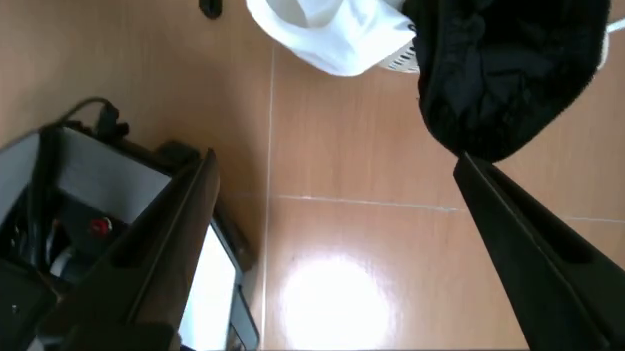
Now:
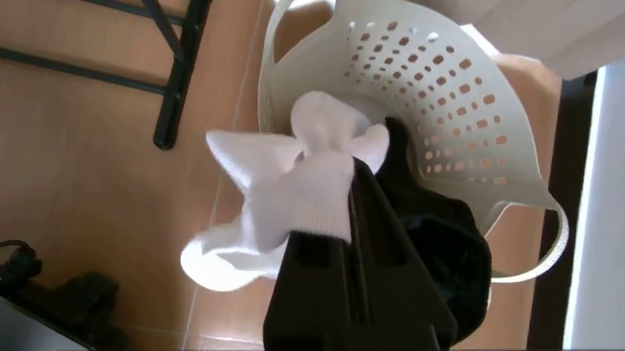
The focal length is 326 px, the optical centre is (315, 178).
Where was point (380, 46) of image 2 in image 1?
out of view
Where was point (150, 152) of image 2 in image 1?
[200, 22]
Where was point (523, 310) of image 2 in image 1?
out of view
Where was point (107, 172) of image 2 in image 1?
[167, 53]
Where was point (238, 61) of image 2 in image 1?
out of view
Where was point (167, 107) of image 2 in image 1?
out of view
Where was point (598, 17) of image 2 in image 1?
out of view
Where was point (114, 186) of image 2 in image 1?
[177, 66]
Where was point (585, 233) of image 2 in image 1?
out of view
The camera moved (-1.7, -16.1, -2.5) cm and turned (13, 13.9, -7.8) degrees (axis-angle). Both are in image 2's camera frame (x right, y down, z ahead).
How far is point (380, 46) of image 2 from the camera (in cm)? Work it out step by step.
Match in image 1: out of view, so can't triangulate
Depth by eye: about 56.9 cm
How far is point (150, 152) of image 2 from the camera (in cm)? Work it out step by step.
Match in image 1: (200, 22)
Lens distortion: small
Corrected for the turn = (200, 22) rotated by (-13, -13.9, 7.8) degrees = (135, 74)
Disparity in y = 74 - 152 = -78 px
Pixels from centre = 74 - 178 = -104 px
Depth = (focal length * move down - pixels from centre * move ahead) / disparity = (326 * (-16.1) - (-104) * (-2.5)) / (-78) = (-5248.6 - 260) / (-78) = -5508.6 / (-78) = 70.6 cm
